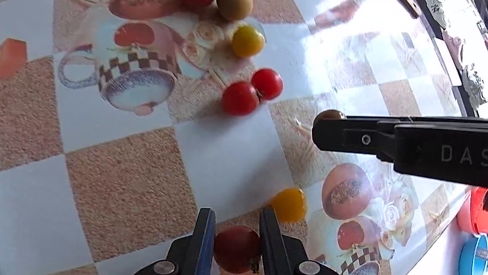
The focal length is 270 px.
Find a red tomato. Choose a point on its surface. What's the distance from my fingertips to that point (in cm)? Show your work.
Where the fingertips would meet: at (237, 216), depth ≈ 13.1 cm
Red tomato: at (240, 100), depth ≈ 15.6 cm
Ahead = object depth − fingertip depth = 15.6 − 13.1 = 2.5 cm
Right of the fingertips ≈ 0.2 cm
Down from the fingertips ≈ -6.1 cm
Distance = √(ahead² + right² + down²) = √(2.5² + 0.2² + (-6.1)²) = 6.6 cm
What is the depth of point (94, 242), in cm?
12.5
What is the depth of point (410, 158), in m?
0.086
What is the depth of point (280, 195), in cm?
15.8
